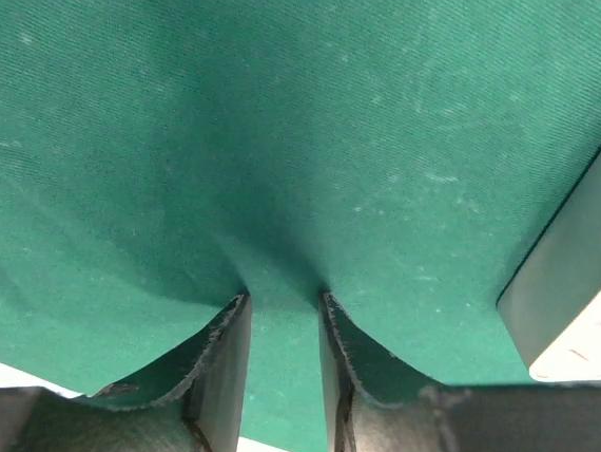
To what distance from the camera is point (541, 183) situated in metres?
0.12

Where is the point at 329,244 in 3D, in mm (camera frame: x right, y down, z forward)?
(9, 6, 130)

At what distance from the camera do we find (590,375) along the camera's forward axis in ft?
0.46

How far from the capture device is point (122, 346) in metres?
0.16

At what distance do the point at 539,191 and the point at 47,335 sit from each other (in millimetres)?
174

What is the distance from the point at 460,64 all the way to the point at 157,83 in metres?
0.07

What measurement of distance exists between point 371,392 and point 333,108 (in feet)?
0.21

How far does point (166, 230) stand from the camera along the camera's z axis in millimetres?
123

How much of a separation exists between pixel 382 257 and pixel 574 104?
0.07 meters

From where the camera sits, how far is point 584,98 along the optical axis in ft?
0.32

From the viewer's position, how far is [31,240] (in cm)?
12.1

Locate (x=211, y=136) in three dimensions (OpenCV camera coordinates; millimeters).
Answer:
(-22, -22, 103)

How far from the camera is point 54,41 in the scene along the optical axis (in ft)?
0.29

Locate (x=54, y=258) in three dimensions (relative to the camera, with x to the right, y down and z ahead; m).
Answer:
(-0.075, 0.010, 0.126)

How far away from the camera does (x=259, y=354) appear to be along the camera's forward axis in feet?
0.56

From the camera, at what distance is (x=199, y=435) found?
0.07m

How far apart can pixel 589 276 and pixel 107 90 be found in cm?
13.5

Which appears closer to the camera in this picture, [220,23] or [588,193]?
[220,23]

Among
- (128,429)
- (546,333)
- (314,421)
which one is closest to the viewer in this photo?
(128,429)

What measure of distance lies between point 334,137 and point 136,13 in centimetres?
5.1

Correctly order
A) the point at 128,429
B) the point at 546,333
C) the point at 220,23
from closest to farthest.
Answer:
the point at 128,429 < the point at 220,23 < the point at 546,333

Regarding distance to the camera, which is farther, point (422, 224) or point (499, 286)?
point (499, 286)

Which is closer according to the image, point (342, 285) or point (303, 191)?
point (303, 191)
